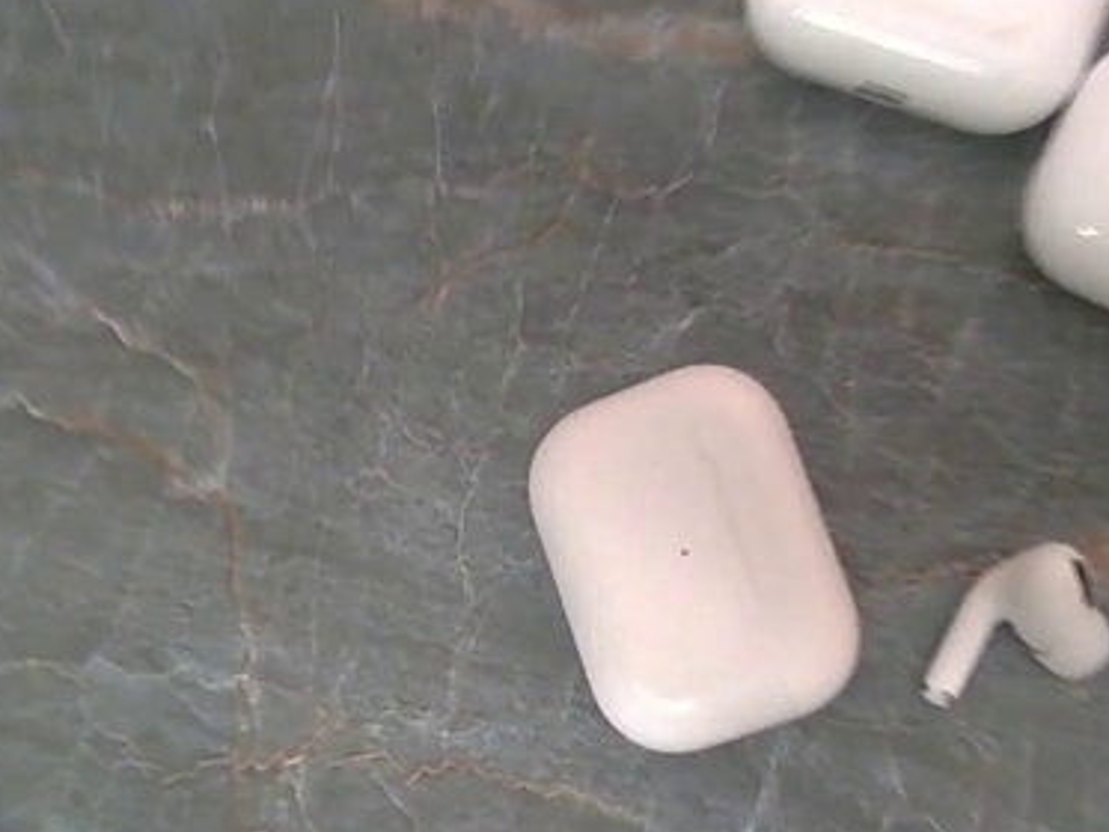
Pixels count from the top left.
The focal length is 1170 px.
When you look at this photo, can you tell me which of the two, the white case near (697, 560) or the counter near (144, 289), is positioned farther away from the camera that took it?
The counter
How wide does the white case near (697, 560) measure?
4.4 cm
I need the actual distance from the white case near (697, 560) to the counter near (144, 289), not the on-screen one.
12.0 cm
